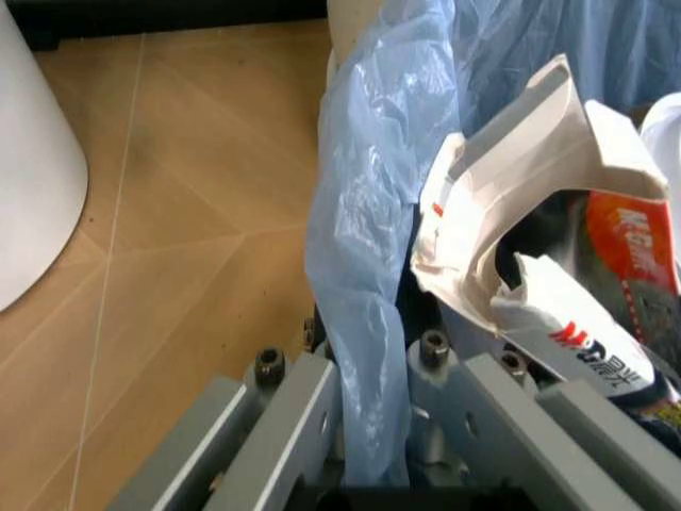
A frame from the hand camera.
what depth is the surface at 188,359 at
about 0.457 m
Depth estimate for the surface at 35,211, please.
about 0.457 m
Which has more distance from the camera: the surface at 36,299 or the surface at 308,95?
the surface at 308,95
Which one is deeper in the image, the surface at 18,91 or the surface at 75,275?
the surface at 75,275
